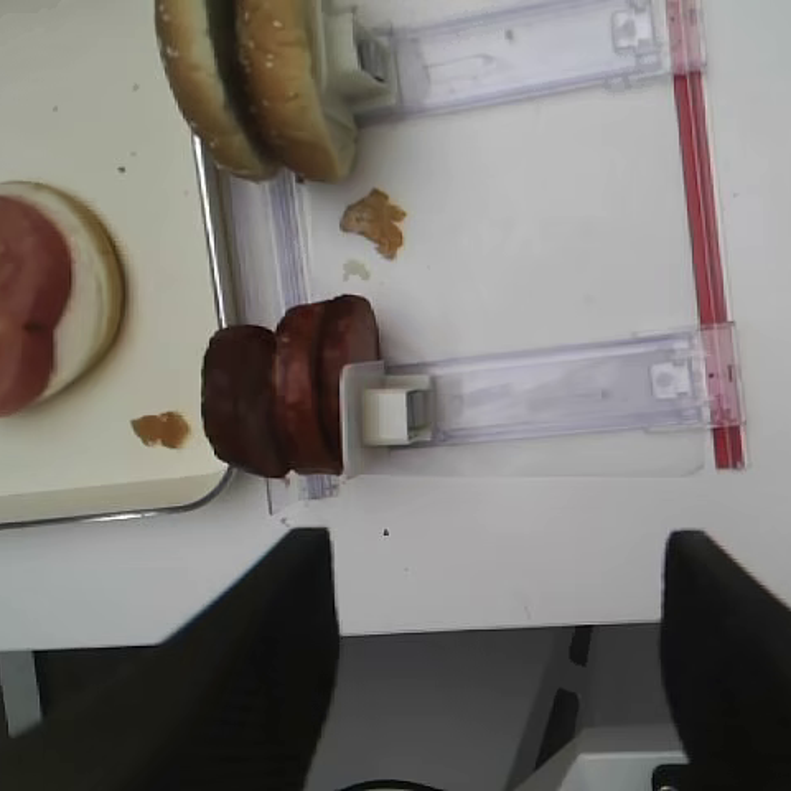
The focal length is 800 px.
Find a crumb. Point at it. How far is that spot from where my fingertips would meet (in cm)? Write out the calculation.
Where the fingertips would meet: at (499, 593), depth ≈ 11.9 cm
Crumb: at (373, 218), depth ≈ 32.0 cm
Forward = object depth − fingertip depth = 32.0 − 11.9 = 20.1 cm
Right of the fingertips ≈ -5.0 cm
Down from the fingertips ≈ -9.4 cm
Distance = √(forward² + right² + down²) = √(20.1² + (-5.0)² + (-9.4)²) = 22.7 cm
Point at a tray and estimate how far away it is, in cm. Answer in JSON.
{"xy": [73, 106], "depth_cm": 34.0}
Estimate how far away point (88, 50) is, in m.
0.338
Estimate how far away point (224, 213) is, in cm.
33.0
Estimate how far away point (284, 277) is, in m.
0.329
